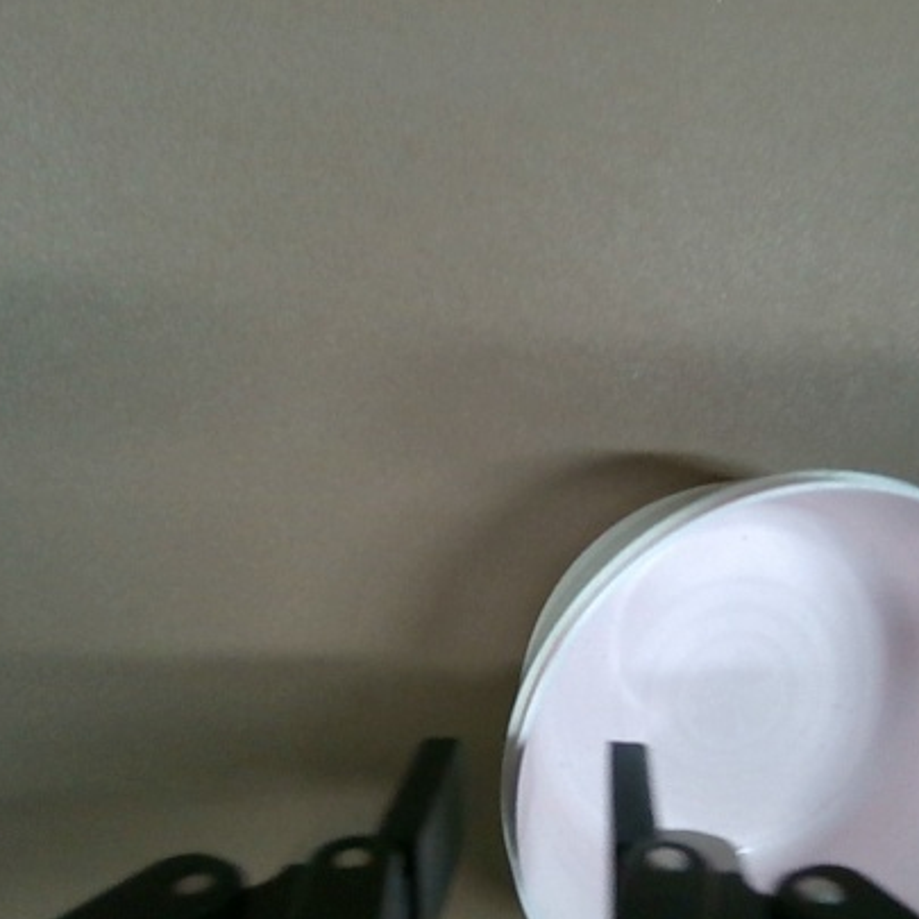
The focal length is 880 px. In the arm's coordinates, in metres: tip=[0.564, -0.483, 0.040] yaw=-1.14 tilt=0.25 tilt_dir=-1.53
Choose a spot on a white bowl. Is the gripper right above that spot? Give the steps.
White bowl: at (840, 665)
Where the gripper would land: (529, 817)
Offset right in the image ≈ 0.077 m
Offset up in the image ≈ 0.014 m
Image right, in the arm's axes = (cos(yaw), sin(yaw)) = (cos(-1.14), sin(-1.14)) = (0.418, -0.909)
Image up, in the arm's axes = (-sin(yaw), cos(yaw)) = (0.909, 0.418)
Move = offset right × image right + offset up × image up = 0.077 × (0.418, -0.909) + 0.014 × (0.909, 0.418) = (0.045, -0.064) m
Goal = tip + move = (0.564, -0.483) + (0.045, -0.064) = (0.609, -0.547) m
Distance to move = √(0.045² + (-0.064)²) = 0.078 m
Lined up (within 0.02 m)? 0.078 ≥ 0.02, so no
